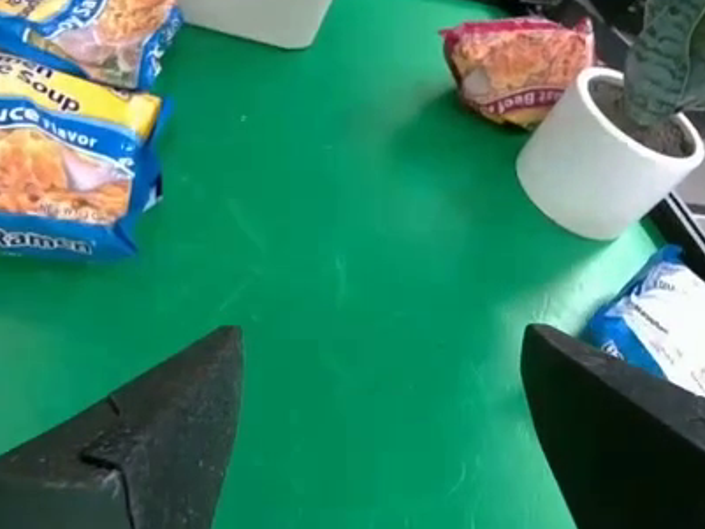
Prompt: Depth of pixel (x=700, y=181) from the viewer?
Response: Depth: 248.6 cm.

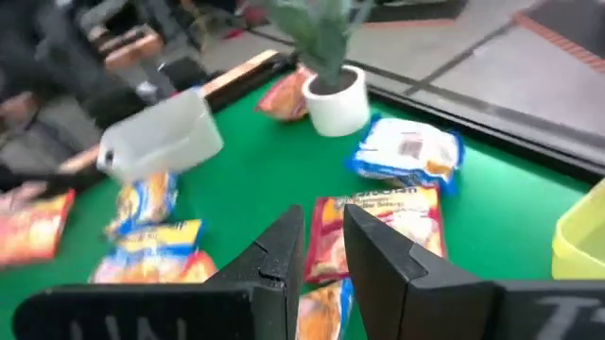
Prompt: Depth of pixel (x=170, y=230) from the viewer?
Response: Depth: 41.0 cm.

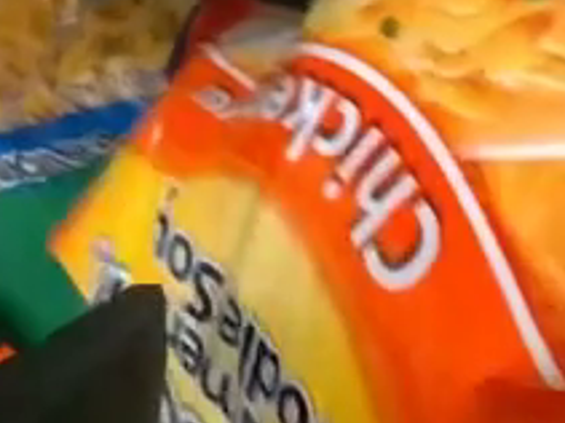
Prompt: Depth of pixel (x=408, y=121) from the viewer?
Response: Depth: 9.2 cm.

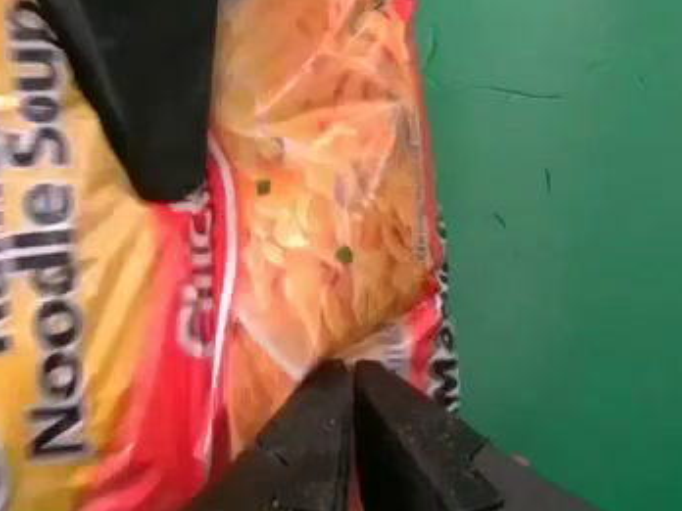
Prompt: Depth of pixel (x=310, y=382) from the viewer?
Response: Depth: 9.3 cm.

